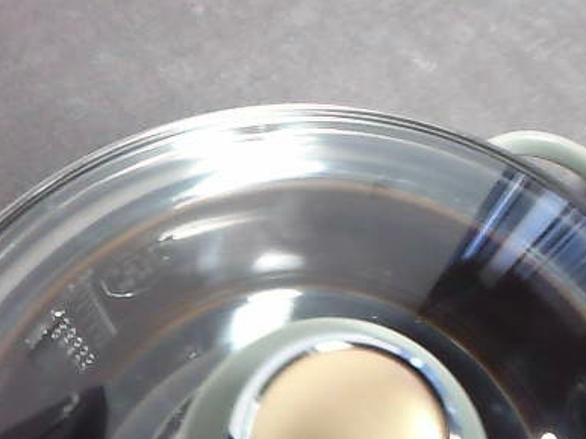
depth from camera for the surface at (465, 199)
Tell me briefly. The surface at (465, 199) sits about 23.1cm away.
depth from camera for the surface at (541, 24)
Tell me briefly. The surface at (541, 24) sits about 44.8cm away.
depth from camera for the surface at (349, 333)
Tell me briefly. The surface at (349, 333) sits about 14.5cm away.
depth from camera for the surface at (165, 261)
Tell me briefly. The surface at (165, 261) sits about 23.0cm away.
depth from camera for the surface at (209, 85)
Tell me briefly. The surface at (209, 85) sits about 41.2cm away.
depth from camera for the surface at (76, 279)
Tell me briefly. The surface at (76, 279) sits about 21.3cm away.
